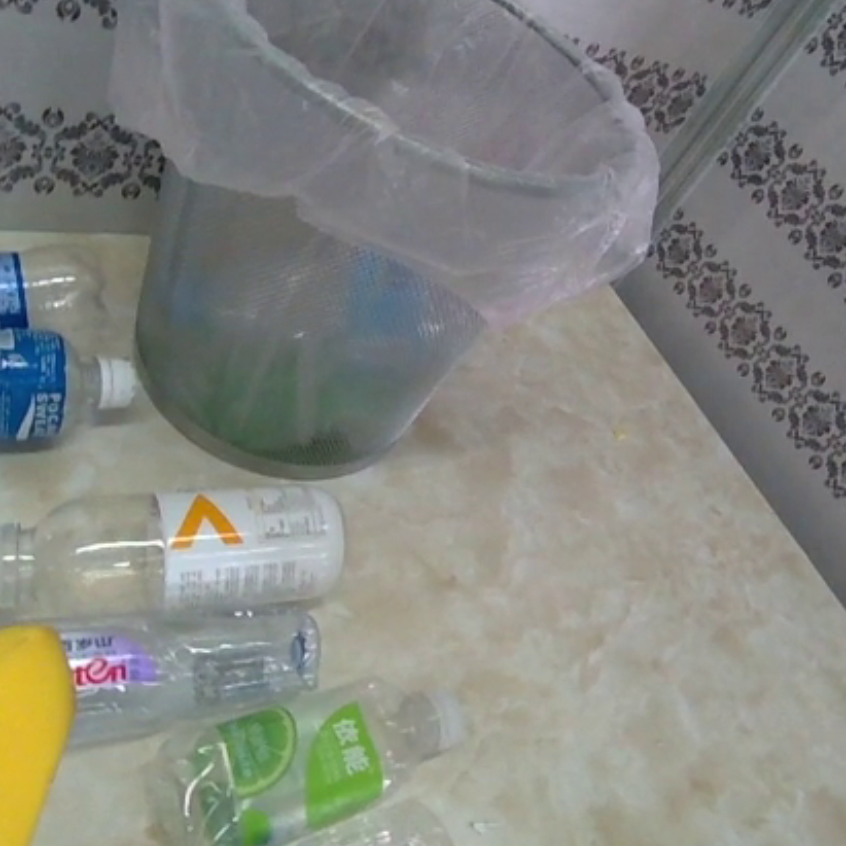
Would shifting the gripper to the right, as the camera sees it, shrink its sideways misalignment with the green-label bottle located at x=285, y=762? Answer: no
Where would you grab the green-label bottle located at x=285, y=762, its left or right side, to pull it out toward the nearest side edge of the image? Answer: left
